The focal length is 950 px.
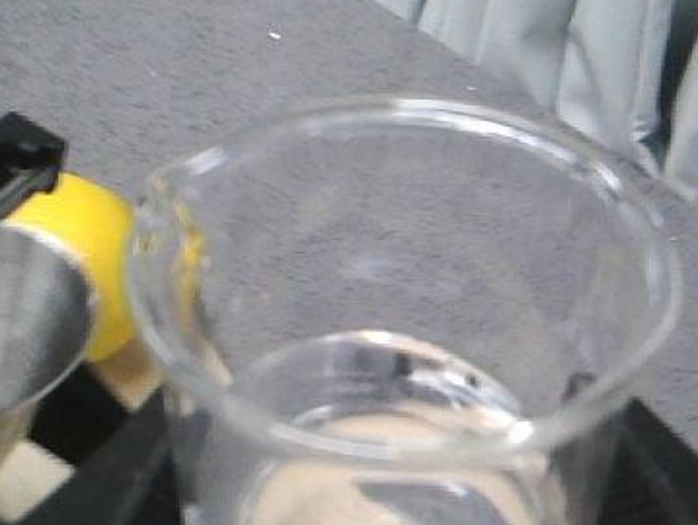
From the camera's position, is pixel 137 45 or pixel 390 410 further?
pixel 137 45

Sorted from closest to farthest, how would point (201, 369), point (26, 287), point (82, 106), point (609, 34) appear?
point (201, 369), point (26, 287), point (82, 106), point (609, 34)

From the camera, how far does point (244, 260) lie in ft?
0.427

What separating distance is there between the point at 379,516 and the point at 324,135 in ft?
0.155

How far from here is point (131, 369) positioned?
14.96 inches

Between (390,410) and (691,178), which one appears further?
(691,178)

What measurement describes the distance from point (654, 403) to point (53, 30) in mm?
389

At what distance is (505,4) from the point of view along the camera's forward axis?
0.587 meters

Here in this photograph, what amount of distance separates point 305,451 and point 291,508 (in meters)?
0.016

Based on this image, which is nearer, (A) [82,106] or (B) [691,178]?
(A) [82,106]

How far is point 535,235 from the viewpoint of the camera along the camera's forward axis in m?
0.130

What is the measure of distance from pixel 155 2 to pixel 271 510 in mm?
548

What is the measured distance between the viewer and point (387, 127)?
0.404 ft

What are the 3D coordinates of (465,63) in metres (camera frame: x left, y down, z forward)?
(-0.078, -0.133, 0.629)

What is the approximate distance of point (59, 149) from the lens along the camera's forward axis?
26.5cm

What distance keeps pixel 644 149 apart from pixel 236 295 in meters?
0.486

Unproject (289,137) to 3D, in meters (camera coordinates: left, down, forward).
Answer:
(0.007, -0.016, 0.119)

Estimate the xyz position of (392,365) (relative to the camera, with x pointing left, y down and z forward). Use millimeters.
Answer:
(-7, 16, 149)

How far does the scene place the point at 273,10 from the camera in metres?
0.624

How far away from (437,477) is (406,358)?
55 millimetres

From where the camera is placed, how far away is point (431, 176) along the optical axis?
12.8cm

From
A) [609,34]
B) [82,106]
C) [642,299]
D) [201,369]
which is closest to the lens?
[201,369]

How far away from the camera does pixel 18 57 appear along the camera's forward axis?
1.748ft
